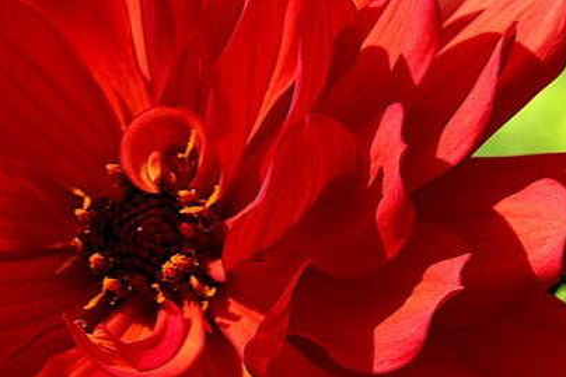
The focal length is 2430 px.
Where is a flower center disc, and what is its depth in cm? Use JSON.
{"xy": [152, 220], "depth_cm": 30.8}
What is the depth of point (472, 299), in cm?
27.1
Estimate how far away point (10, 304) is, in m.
0.300
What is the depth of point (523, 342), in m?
0.276
